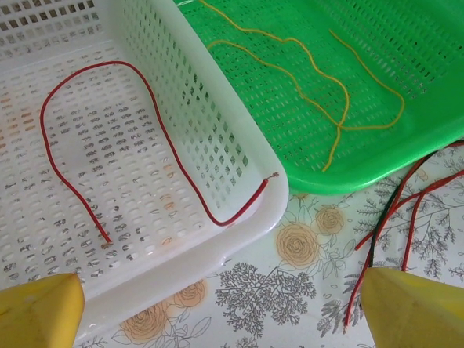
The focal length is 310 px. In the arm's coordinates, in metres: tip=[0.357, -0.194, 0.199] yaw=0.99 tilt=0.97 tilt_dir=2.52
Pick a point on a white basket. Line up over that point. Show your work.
White basket: pixel (29, 36)
Going straight down, the gripper lands at: (209, 323)
Offset right in the image ≈ -0.202 m
Offset up in the image ≈ 0.287 m
Image right, in the arm's axes = (cos(yaw), sin(yaw)) = (cos(0.99), sin(0.99)) = (0.549, 0.836)
Image up, in the arm's axes = (-sin(yaw), cos(yaw)) = (-0.836, 0.549)
Move = offset right × image right + offset up × image up = -0.202 × (0.549, 0.836) + 0.287 × (-0.836, 0.549) = (-0.351, -0.011) m
New position = tip + move = (0.357, -0.194) + (-0.351, -0.011) = (0.006, -0.205) m
Distance to move = √((-0.351)² + (-0.011)²) = 0.351 m
Already lined up (within 0.02 m)? 0.351 ≥ 0.02, so no
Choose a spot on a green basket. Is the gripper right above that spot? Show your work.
Green basket: pixel (405, 29)
Going straight down, the gripper lands at: (209, 323)
Offset right in the image ≈ 0.213 m
Offset up in the image ≈ 0.279 m
Image right, in the arm's axes = (cos(yaw), sin(yaw)) = (cos(0.99), sin(0.99)) = (0.549, 0.836)
Image up, in the arm's axes = (-sin(yaw), cos(yaw)) = (-0.836, 0.549)
Move = offset right × image right + offset up × image up = 0.213 × (0.549, 0.836) + 0.279 × (-0.836, 0.549) = (-0.116, 0.331) m
New position = tip + move = (0.357, -0.194) + (-0.116, 0.331) = (0.241, 0.137) m
Distance to move = √((-0.116)² + 0.331²) = 0.351 m
Lined up (within 0.02 m)? 0.351 ≥ 0.02, so no
